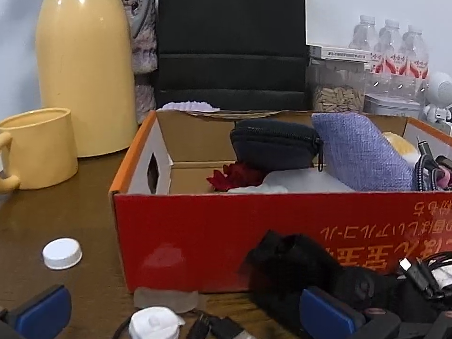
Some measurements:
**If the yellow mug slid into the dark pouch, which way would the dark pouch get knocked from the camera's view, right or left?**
Right.

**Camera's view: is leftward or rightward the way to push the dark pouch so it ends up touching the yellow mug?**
Leftward.

